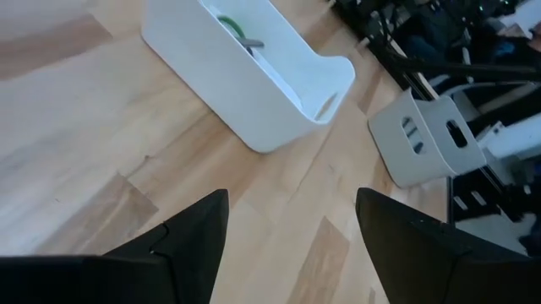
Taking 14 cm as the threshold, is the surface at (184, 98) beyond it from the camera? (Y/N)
Y
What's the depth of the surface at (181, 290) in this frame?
2.5 in
